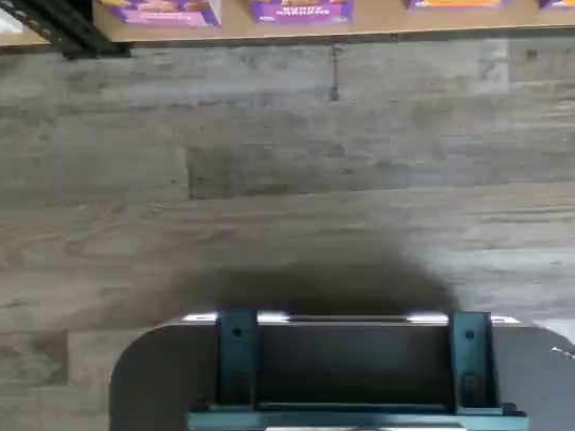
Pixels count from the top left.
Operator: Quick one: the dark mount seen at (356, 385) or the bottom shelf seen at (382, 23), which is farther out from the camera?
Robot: The bottom shelf
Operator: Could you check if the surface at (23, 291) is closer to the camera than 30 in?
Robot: Nope
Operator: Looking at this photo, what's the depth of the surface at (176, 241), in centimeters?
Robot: About 99.8 cm
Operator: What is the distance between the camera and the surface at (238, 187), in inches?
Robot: About 39.2 in
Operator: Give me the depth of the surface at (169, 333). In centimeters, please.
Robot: About 65.2 cm
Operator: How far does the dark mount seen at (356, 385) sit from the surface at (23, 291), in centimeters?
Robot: About 60.7 cm
